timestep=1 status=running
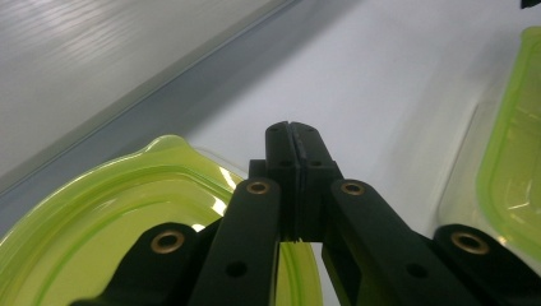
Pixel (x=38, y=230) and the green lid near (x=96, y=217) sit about 0.022 meters from each other.
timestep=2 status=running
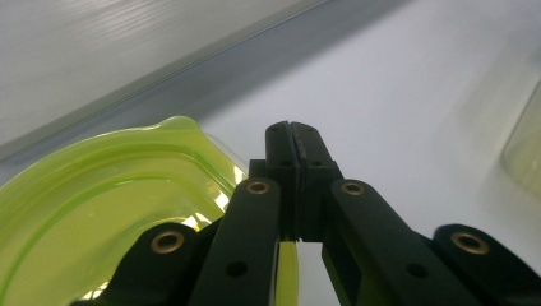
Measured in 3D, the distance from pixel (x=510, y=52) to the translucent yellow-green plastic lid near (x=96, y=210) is 0.347 meters.
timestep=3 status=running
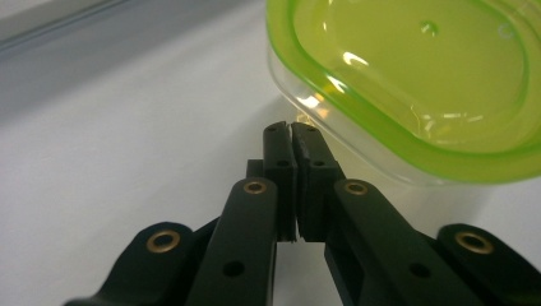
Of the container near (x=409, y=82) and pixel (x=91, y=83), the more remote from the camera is the container near (x=409, y=82).
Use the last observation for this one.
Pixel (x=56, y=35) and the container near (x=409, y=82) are 0.192 meters apart.
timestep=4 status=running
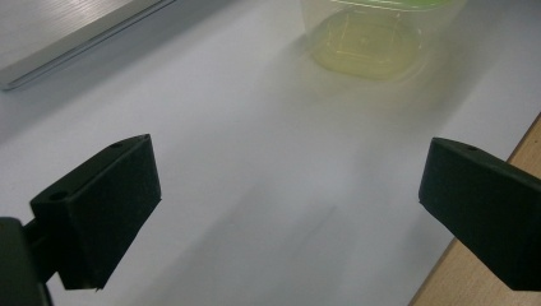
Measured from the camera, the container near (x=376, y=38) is 0.188 meters away.
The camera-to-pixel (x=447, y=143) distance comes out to 0.081 meters.
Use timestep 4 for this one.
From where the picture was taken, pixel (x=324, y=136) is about 0.150 meters away.
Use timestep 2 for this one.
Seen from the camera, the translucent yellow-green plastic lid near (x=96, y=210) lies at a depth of 0.138 meters.
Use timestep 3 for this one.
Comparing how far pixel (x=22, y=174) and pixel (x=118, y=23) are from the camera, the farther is pixel (x=118, y=23).
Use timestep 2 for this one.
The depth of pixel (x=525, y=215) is 0.183 meters.
